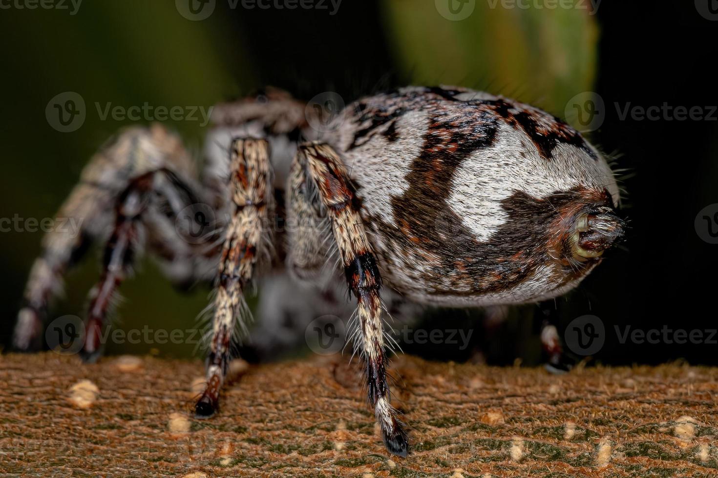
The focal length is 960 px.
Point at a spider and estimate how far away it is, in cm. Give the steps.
Location: (349, 203)
Endpoints: (44, 241), (617, 194)
Span in pixels = √((617 - 44)² + (241 - 194)²) = 575 px
Actual span ≈ 1.1 cm
Distance = focal length × actual span / span in pixels = 960 × 1.1 / 575 = 1.8 cm
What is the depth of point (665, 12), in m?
0.02
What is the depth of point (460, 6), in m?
0.02
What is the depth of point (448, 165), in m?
0.02
